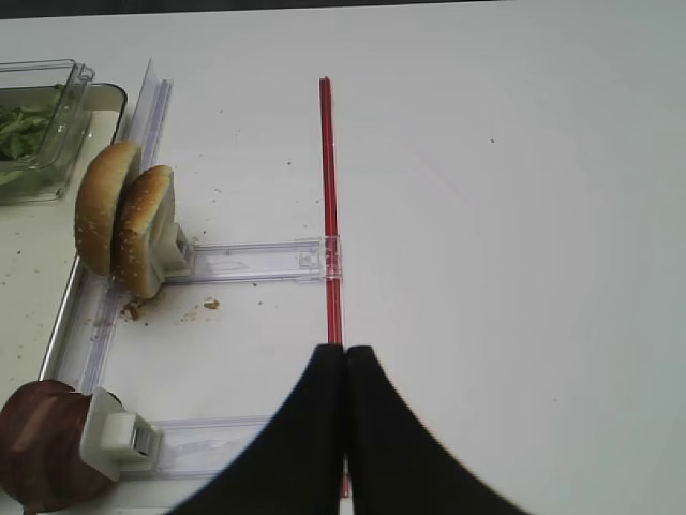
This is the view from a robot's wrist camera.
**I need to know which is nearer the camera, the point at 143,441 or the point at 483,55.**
the point at 143,441

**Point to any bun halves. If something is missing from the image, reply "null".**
123,230

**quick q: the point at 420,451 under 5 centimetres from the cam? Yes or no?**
no

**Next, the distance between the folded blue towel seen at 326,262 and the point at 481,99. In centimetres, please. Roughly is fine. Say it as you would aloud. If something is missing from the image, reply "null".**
null

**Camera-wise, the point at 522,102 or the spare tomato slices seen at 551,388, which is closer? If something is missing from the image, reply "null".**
null

